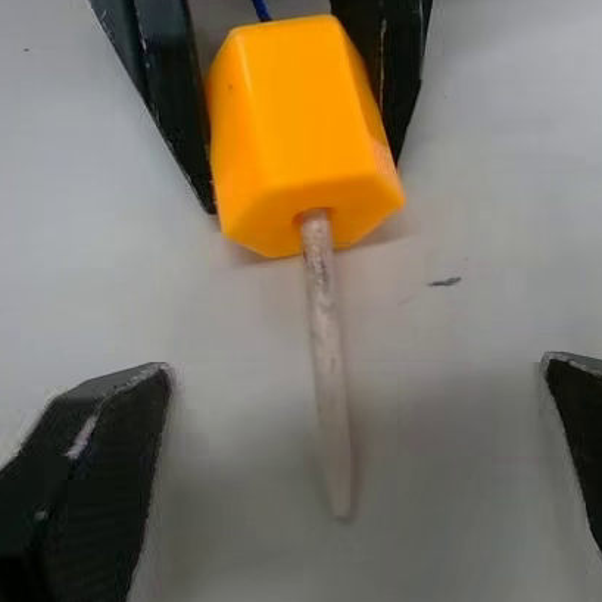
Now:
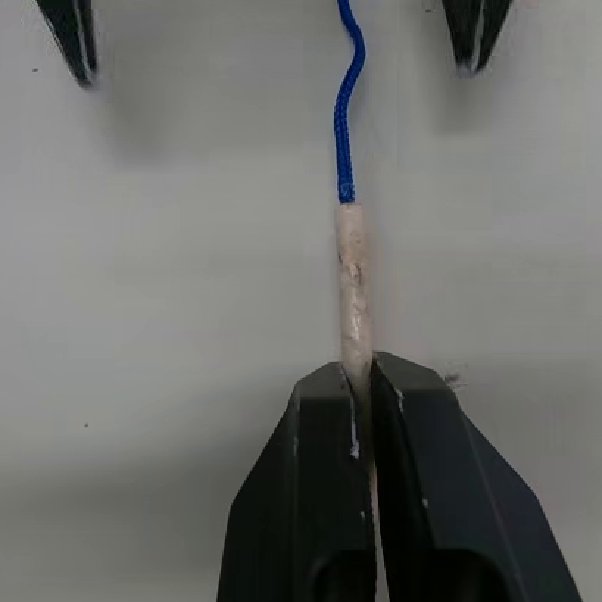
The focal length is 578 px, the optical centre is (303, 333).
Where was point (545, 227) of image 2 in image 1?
[524, 128]
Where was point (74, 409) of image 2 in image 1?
[98, 347]
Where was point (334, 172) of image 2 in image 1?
hidden
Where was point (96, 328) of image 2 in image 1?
[110, 271]
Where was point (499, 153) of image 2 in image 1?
[472, 66]
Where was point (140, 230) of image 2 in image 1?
[140, 175]
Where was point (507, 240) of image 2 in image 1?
[489, 144]
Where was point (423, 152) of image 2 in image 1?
hidden
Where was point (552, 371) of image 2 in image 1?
[550, 257]
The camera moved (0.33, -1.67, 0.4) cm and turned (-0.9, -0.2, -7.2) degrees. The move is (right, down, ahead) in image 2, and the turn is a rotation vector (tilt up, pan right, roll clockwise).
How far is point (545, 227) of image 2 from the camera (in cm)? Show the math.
Same point in image 1: (524, 128)
Lens distortion: small
With the camera's turn undone = (524, 128) rotated by (0.9, 0.2, 7.2) degrees = (552, 147)
Parallax in y = 147 - 227 = -80 px
Pixels from centre = 147 - 333 = -186 px
Depth = (focal length · move down - pixels from centre · move ahead) / parallax = (578 · (-1.67) - (-186) · 0.4) / (-80) = (-965.26 - (-74.4)) / (-80) = -890.86 / (-80) = 11.1 cm
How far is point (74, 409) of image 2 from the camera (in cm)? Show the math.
Same point in image 1: (98, 347)
Lens distortion: small
With the camera's turn undone = (98, 347) rotated by (0.9, 0.2, 7.2) degrees = (101, 312)
Parallax in y = 312 - 409 = -97 px
Pixels from centre = 312 - 333 = -21 px
Depth = (focal length · move down - pixels from centre · move ahead) / parallax = (578 · (-1.67) - (-21) · 0.4) / (-97) = (-965.26 - (-8.4)) / (-97) = -956.86 / (-97) = 9.9 cm
